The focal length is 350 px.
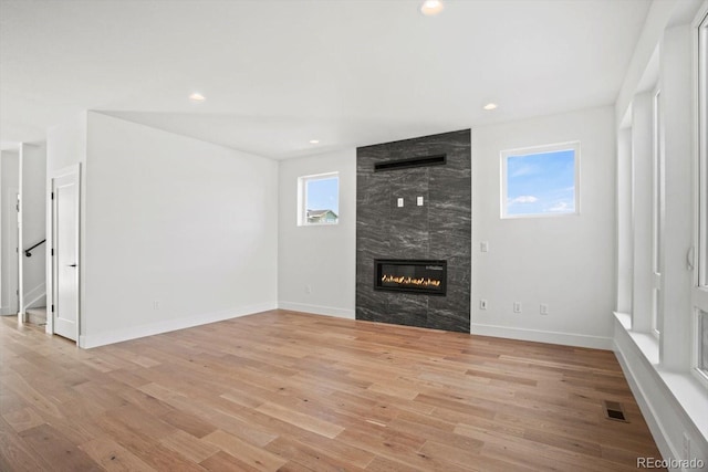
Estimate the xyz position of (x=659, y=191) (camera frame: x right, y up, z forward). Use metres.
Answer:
(2.27, 0.33, 2.60)

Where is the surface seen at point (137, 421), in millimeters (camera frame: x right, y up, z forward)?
(-1469, -1262, 2379)

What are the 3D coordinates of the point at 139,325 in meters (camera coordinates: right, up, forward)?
(-2.80, -1.17, 4.58)

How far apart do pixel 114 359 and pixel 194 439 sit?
2.14m

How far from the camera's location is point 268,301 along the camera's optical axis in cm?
653

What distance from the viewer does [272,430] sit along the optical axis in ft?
7.43

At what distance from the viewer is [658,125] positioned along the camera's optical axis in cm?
271

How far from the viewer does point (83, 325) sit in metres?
4.09

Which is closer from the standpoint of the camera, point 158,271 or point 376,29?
point 376,29

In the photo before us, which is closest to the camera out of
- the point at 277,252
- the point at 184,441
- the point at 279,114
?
the point at 184,441

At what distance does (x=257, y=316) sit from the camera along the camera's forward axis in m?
5.90

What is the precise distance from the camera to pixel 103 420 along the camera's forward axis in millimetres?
2402

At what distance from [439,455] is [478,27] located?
2.82m

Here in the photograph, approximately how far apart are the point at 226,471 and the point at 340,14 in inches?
112

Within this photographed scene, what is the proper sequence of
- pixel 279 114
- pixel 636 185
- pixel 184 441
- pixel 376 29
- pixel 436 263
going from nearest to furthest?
pixel 184 441 < pixel 376 29 < pixel 636 185 < pixel 279 114 < pixel 436 263

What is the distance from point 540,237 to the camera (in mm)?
4328

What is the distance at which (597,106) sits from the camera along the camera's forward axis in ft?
13.2

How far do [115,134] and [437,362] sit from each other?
15.4 ft

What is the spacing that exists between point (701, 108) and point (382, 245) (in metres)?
4.04

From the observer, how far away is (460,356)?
3758 mm

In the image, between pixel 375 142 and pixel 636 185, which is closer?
pixel 636 185

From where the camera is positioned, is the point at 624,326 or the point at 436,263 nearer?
the point at 624,326

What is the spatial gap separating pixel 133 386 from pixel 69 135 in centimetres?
340
